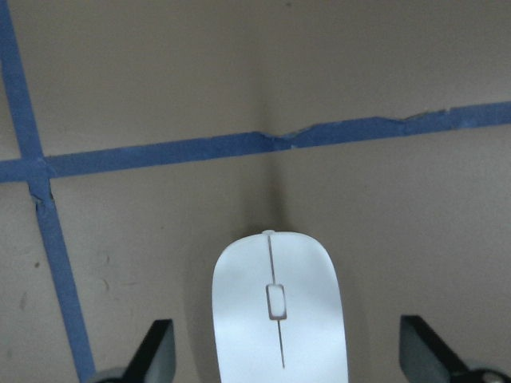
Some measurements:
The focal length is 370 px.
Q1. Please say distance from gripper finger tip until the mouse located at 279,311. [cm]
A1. Something like 0.6 cm.

